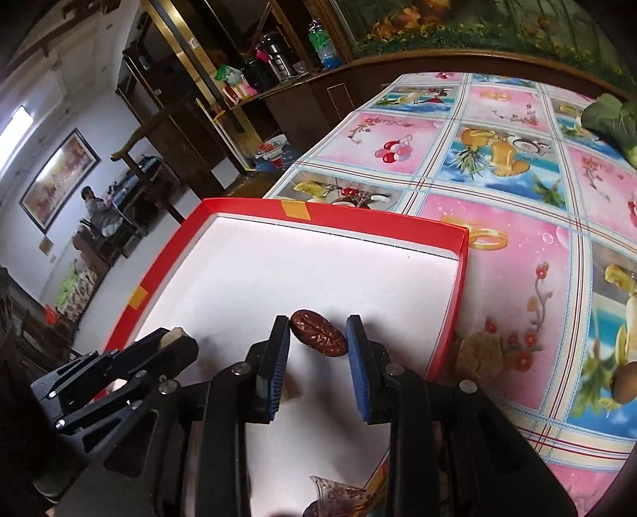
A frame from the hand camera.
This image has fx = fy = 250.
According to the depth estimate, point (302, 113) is 124.9 cm from the camera.
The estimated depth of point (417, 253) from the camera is 14.5 cm.
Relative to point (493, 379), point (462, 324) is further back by 2.5 cm.
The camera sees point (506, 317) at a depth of 10.2 cm.
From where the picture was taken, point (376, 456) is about 8.6 cm away.
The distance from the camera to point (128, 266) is 258.1 cm.
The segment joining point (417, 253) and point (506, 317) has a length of 6.9 cm.
